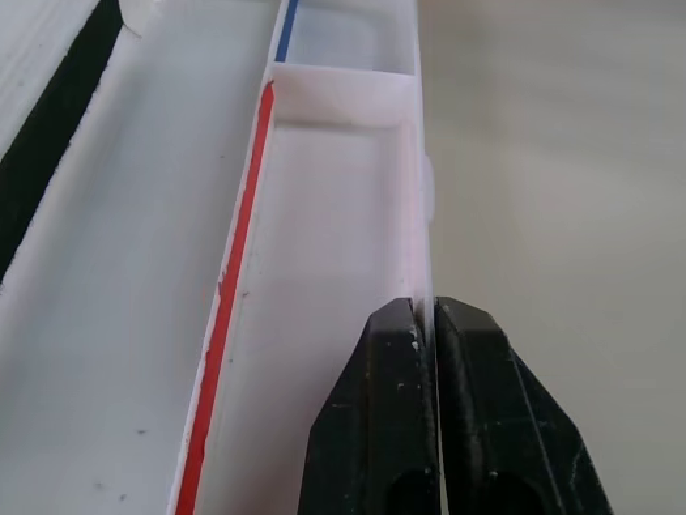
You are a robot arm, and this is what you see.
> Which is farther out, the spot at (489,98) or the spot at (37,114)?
the spot at (489,98)
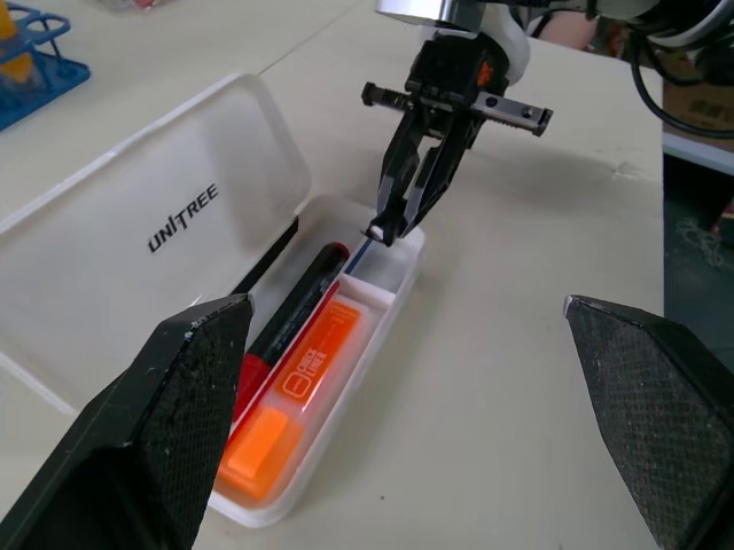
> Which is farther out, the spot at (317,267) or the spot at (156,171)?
the spot at (317,267)
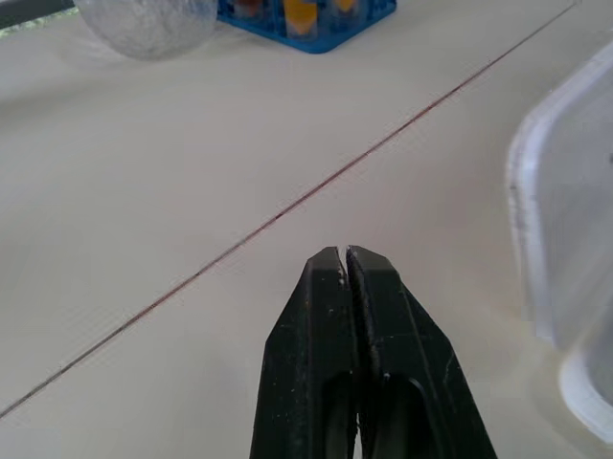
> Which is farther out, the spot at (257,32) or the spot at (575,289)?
the spot at (257,32)
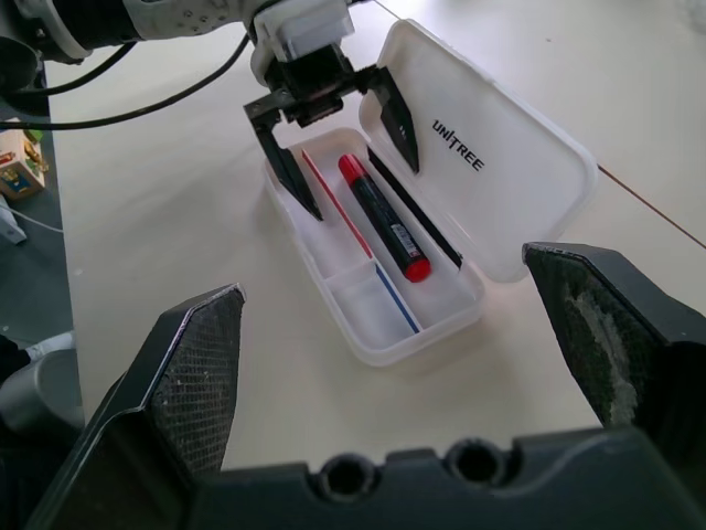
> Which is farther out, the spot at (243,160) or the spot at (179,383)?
the spot at (243,160)
